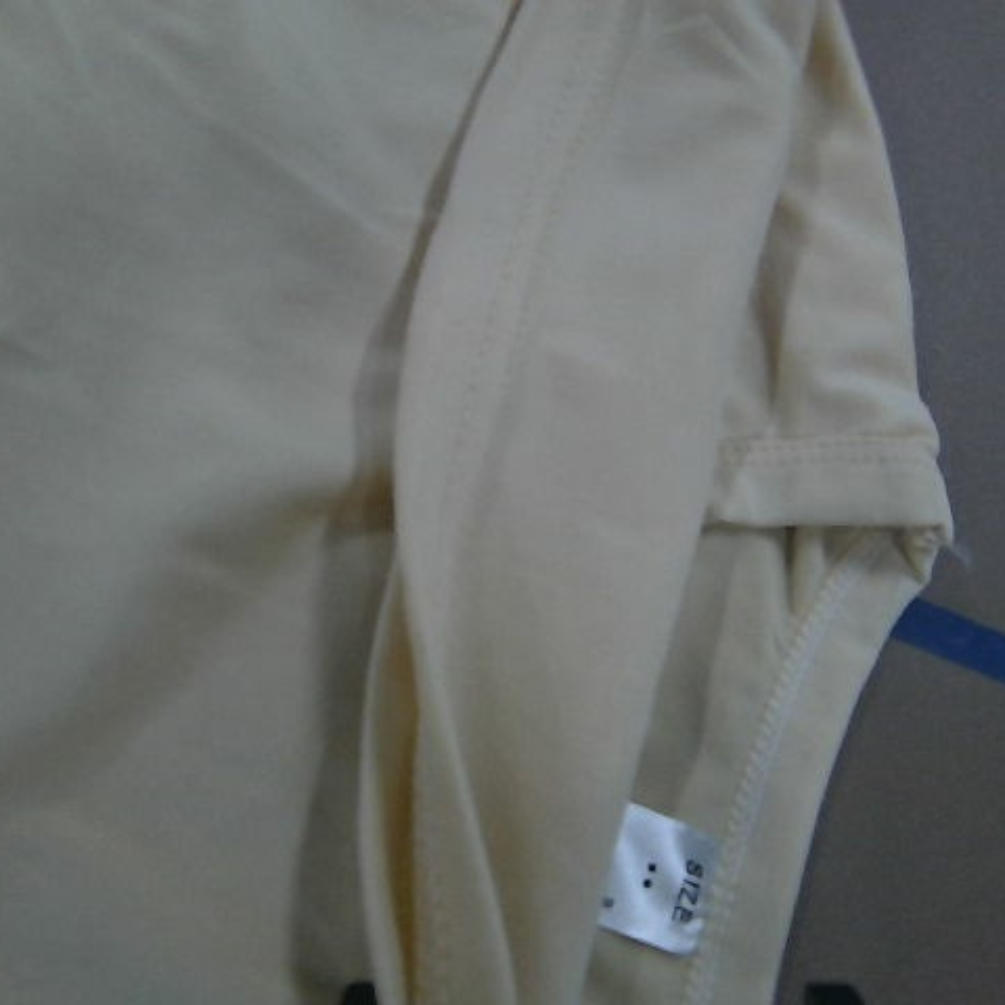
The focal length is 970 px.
What does the label measure across?
Answer:
17 millimeters
Checking: how far is the label from my camera right now?
Answer:
166 millimeters
